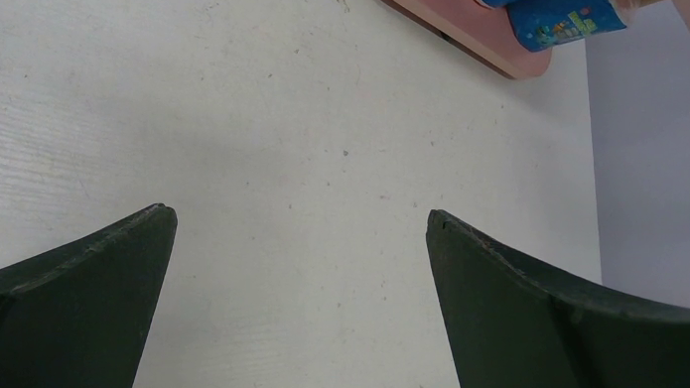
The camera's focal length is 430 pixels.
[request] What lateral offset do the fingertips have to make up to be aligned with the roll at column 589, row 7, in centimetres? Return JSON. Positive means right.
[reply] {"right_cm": 28.5}
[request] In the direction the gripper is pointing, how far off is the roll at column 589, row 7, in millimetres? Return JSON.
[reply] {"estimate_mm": 325}
